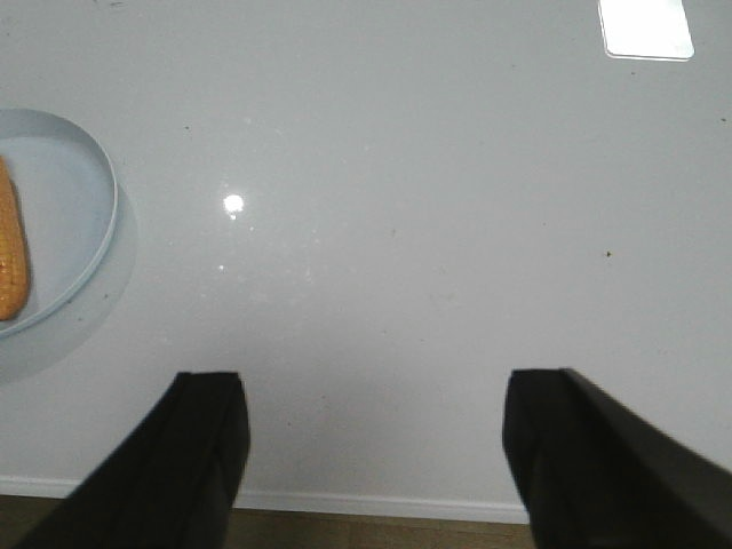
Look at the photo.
is the spot at pixel (493, 136) nearer to camera compared to the spot at pixel (40, 418)
Write 1 for yes and 0 for no.
=> 0
What is the depth value of the spot at pixel (84, 52)? Give it in centimeters.
=> 47.3 cm
Compare the depth of the spot at pixel (623, 220) and the spot at pixel (248, 480). Which is farther?
=> The spot at pixel (623, 220)
Check: the spot at pixel (716, 257) nearer than 70 cm to camera? Write 1 for yes and 0 for no.
=> 1
is the spot at pixel (709, 119) closer than 30 cm to the camera
Write 1 for yes and 0 for no.
=> 0
